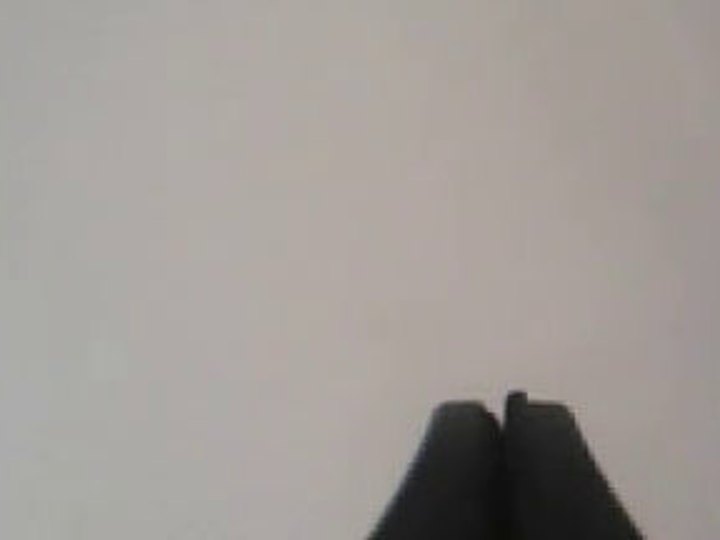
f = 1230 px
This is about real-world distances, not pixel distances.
**distance from point (81, 203) to point (133, 141)? Round it. Spell it out.**
Three centimetres.

**distance from point (233, 503) to point (616, 243)? Round it. Spell it out.**
Fifteen centimetres.

**distance from point (686, 123) to point (58, 358)? Round it. Spell it out.**
Twenty-three centimetres.

**Which of point (686, 123) and point (133, 141) is at the front, depth-wise?**
Point (686, 123).

**Does point (58, 358) fall at a range of less than 80 centimetres from the camera? (yes/no)**
Yes.

